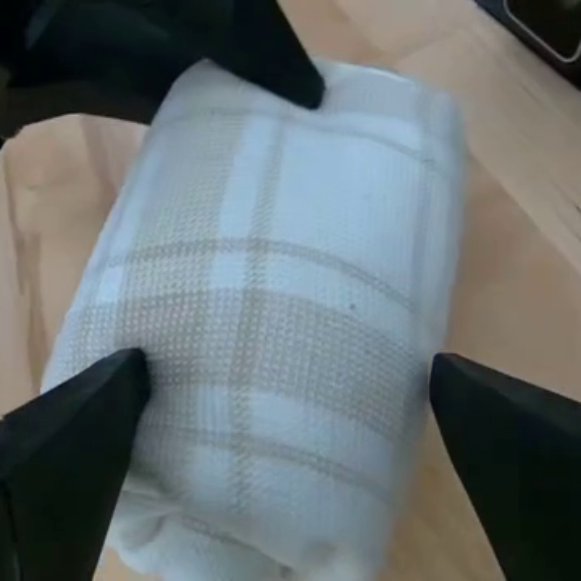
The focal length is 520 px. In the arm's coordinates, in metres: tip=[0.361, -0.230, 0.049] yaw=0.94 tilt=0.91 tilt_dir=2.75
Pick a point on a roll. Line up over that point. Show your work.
Roll: at (283, 275)
Going straight down, the gripper lands at: (286, 388)
Offset right in the picture ≈ 0.002 m
Offset up in the picture ≈ 0.020 m
Picture right, in the arm's axes = (cos(yaw), sin(yaw)) = (cos(0.94), sin(0.94)) = (0.590, 0.808)
Picture up, in the arm's axes = (-sin(yaw), cos(yaw)) = (-0.808, 0.590)
Move = offset right × picture right + offset up × picture up = 0.002 × (0.590, 0.808) + 0.020 × (-0.808, 0.590) = (-0.015, 0.013) m
Goal = tip + move = (0.361, -0.230) + (-0.015, 0.013) = (0.346, -0.217) m
Length of the move = √((-0.015)² + 0.013²) = 0.01985 m
Lined up before the move (within 0.02 m)? 0.01985 < 0.02, so yes
